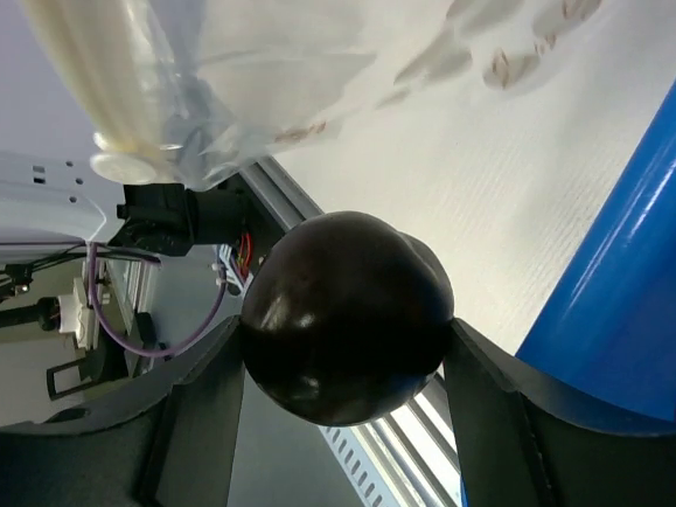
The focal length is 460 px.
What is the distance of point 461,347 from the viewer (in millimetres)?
119

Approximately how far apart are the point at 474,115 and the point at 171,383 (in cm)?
25.5

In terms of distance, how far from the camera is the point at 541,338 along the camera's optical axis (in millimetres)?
123

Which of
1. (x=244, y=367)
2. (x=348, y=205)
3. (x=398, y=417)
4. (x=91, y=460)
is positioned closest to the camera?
(x=91, y=460)

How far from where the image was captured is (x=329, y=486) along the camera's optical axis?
42.6 cm

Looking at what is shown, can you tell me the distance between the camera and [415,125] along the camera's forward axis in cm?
32.6

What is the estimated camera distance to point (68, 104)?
665 millimetres

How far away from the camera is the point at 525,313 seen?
26.0 centimetres

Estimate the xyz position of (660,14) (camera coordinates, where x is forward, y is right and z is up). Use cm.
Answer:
(20.2, 14.5, 10.8)

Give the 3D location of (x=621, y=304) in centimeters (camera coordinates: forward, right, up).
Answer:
(10.8, 6.9, -1.2)

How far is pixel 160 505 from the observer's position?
0.248 ft

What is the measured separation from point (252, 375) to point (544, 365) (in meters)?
0.082

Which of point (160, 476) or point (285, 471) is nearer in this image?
point (160, 476)

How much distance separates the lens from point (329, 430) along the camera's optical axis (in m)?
0.421

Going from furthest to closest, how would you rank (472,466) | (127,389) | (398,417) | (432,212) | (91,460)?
(398,417), (432,212), (472,466), (127,389), (91,460)

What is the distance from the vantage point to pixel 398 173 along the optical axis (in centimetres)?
34.1

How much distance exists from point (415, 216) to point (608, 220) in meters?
0.223

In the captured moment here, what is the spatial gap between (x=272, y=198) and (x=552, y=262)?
30.7 centimetres

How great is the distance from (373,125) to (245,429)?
16.03 inches

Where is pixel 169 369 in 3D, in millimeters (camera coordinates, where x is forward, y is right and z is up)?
(97, -36, -25)

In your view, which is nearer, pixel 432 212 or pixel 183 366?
pixel 183 366

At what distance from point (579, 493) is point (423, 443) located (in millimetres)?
289

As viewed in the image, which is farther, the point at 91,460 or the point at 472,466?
the point at 472,466
